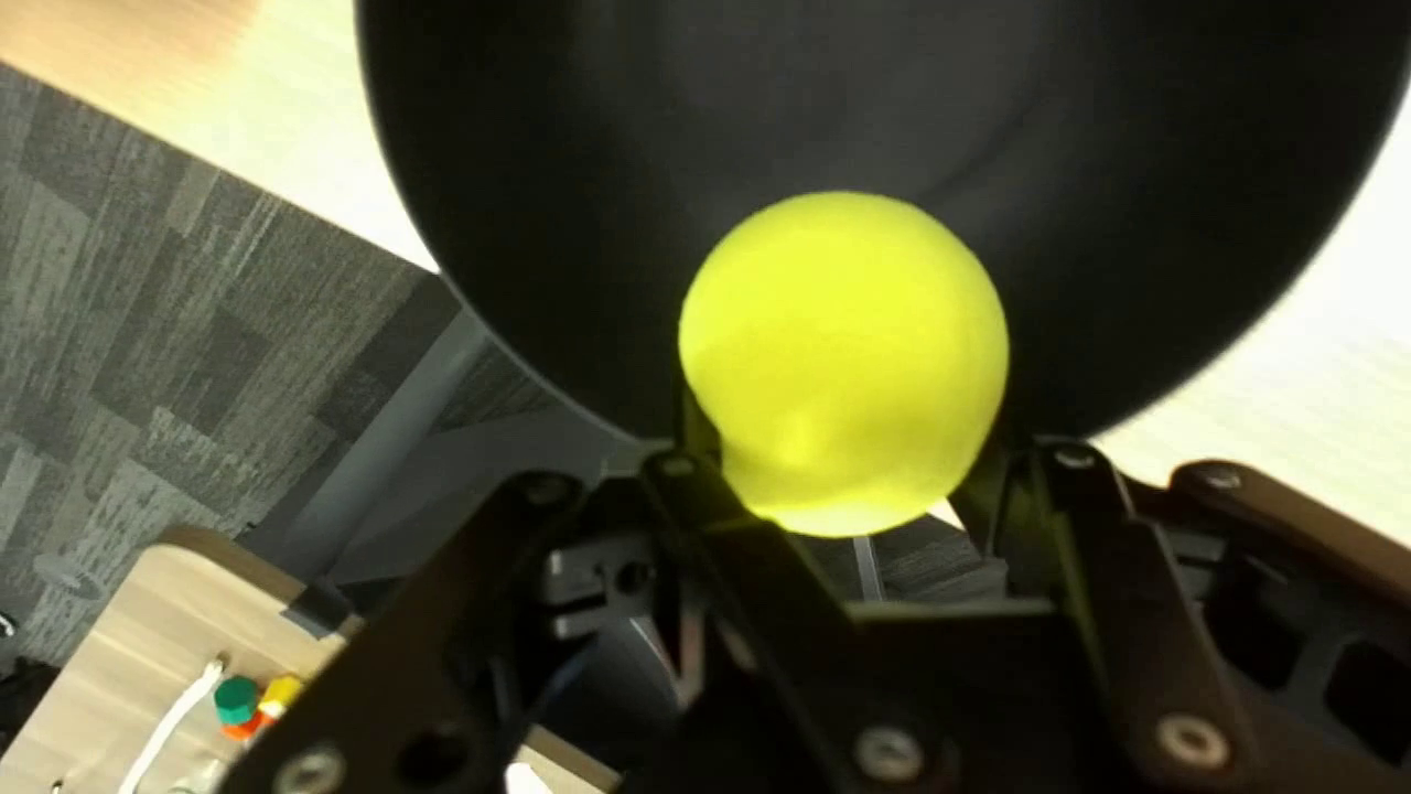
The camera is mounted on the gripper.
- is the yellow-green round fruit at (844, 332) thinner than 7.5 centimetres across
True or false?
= true
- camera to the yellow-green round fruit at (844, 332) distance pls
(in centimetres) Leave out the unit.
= 13.9
